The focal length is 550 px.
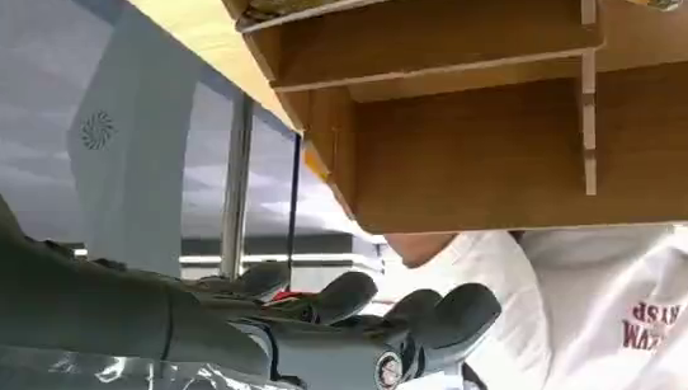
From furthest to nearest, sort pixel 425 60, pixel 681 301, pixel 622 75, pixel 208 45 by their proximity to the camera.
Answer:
pixel 681 301 > pixel 208 45 > pixel 622 75 > pixel 425 60

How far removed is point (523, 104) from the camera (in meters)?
0.230

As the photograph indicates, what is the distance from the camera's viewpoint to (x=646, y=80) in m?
0.214

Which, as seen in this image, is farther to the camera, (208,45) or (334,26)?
(208,45)

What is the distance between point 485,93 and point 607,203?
0.221ft

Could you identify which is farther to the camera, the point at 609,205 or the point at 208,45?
the point at 208,45

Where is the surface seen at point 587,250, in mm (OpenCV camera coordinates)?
(334, 76, 762)

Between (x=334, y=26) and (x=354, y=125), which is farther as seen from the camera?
(x=354, y=125)

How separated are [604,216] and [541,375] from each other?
1.948 ft

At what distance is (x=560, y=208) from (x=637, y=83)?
0.191ft

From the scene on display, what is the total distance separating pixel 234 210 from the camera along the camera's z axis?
161.5cm

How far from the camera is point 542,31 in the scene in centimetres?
15.1

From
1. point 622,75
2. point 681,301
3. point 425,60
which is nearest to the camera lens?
point 425,60

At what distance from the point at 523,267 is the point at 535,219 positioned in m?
0.559

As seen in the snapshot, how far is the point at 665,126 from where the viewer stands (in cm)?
20.7

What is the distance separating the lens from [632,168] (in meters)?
0.209

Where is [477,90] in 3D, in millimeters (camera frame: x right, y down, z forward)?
(58, -46, 239)

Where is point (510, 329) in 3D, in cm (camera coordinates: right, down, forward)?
(21.7, 17.4, 72.3)

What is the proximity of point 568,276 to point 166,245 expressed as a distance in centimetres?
91.6

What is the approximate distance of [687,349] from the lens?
76.8 cm

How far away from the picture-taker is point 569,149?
0.720 feet

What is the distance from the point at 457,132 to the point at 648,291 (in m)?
0.640

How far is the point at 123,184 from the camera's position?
4.015 ft
